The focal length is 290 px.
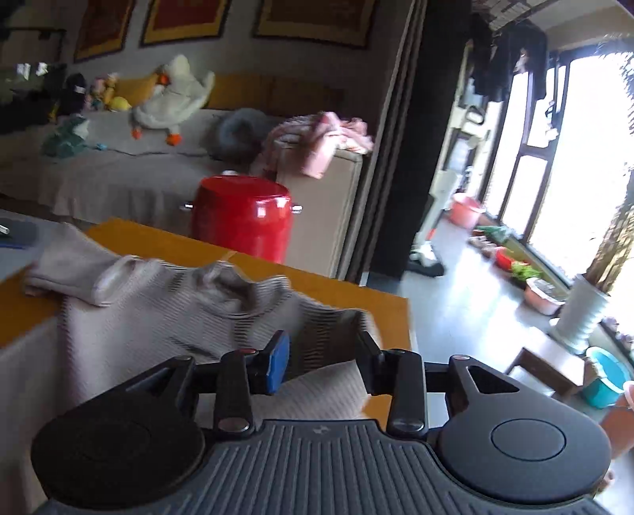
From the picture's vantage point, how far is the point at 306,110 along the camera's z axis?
1.468 meters

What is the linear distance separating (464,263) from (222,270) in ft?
7.267

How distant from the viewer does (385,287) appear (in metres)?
1.503

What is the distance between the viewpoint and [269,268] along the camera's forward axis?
411 mm

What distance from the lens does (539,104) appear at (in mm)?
2143

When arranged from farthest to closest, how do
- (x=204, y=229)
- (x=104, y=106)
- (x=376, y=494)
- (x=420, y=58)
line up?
(x=104, y=106) > (x=420, y=58) > (x=204, y=229) > (x=376, y=494)

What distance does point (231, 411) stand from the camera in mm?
62

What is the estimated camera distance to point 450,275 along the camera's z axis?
1.864 metres

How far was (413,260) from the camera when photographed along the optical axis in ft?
5.840

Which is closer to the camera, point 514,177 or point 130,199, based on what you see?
point 130,199

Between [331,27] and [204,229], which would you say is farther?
[331,27]

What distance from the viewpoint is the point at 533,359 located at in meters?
0.856

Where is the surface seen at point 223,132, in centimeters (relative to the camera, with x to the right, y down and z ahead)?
(-48.9, -68.5, 131.5)

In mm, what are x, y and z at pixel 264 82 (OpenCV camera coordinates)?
(-320, -1059, 1421)

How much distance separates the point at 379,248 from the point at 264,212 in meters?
0.940

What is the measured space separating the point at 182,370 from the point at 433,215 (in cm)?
179.8

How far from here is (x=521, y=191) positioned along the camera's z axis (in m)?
2.602

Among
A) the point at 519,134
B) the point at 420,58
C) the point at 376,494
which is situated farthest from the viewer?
the point at 519,134

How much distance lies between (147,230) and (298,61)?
4.888 ft

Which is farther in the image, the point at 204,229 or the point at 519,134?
the point at 519,134

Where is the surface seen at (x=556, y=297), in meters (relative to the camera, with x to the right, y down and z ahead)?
(1.746, 0.209, 1.661)

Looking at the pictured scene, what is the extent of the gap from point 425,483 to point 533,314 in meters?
2.126

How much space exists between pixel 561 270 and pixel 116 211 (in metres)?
2.969
